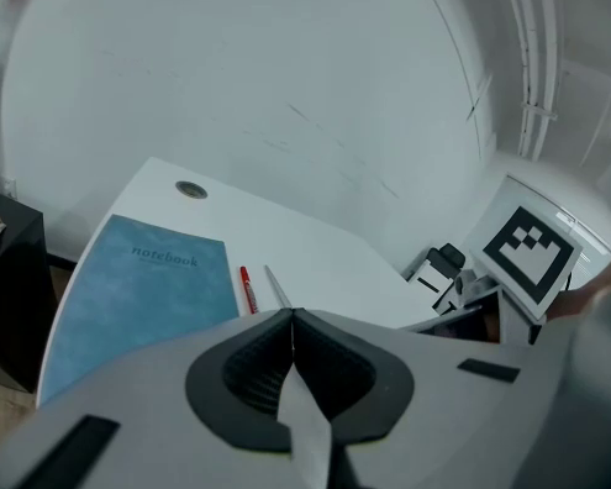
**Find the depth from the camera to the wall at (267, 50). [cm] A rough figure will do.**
41

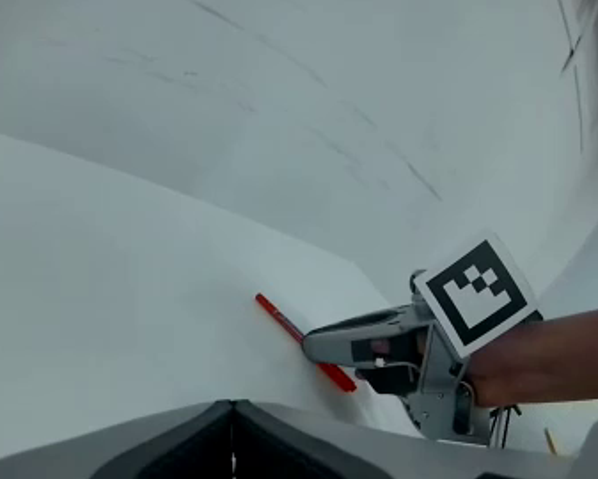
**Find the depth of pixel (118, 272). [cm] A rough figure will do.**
20

